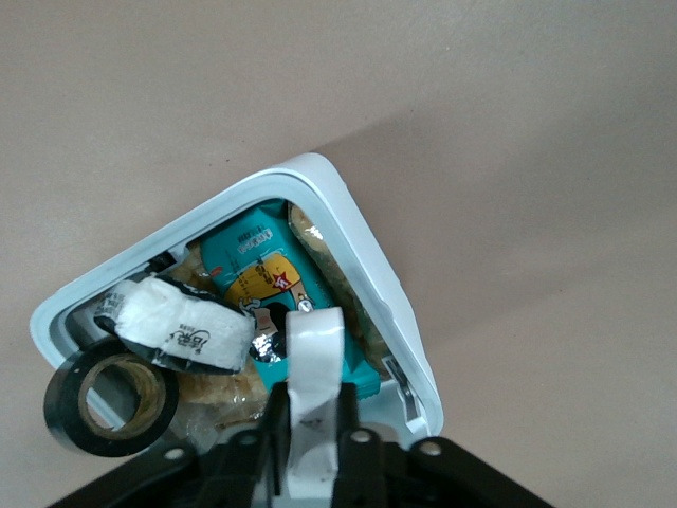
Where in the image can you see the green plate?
Not in frame
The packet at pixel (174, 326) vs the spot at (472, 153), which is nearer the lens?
The packet at pixel (174, 326)
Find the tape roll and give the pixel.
(106, 402)
